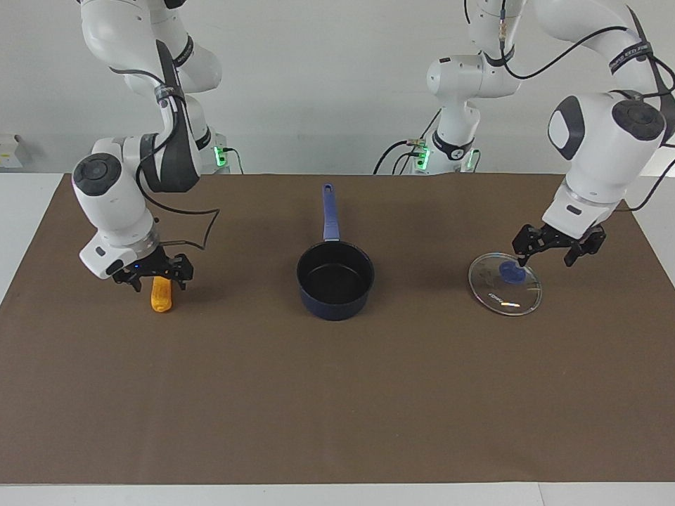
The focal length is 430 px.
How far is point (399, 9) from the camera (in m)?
1.490
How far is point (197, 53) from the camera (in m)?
1.084
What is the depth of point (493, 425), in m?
0.839
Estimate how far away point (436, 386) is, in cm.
88.4
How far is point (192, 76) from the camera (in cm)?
110.4
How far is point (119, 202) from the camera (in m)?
0.634
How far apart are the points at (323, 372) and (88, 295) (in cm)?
56.8
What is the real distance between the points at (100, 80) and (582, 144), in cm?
169.0
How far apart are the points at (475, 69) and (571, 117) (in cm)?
49.7
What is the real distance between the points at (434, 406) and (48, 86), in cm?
180.3
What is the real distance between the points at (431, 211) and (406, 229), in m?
0.099
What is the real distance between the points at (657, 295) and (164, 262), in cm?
111.8
